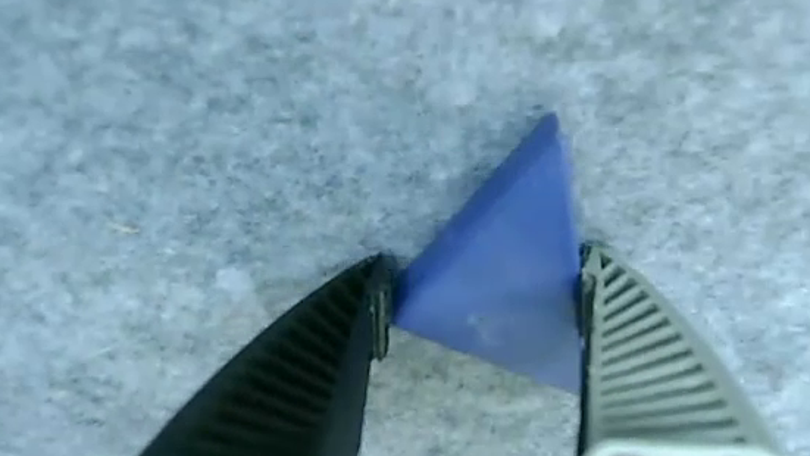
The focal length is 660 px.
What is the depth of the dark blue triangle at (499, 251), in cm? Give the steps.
Real size ≈ 2.6 cm
Edges: (423, 251), (577, 253)
Size in pixels = √((577 − 423)² + (253 − 251)²) = 154 px
Distance = focal length × real size / size in pixels = 660 × 2.6 / 154 = 11.1 cm
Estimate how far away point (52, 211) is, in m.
0.106
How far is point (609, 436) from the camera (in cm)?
8.2
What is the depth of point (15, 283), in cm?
11.5
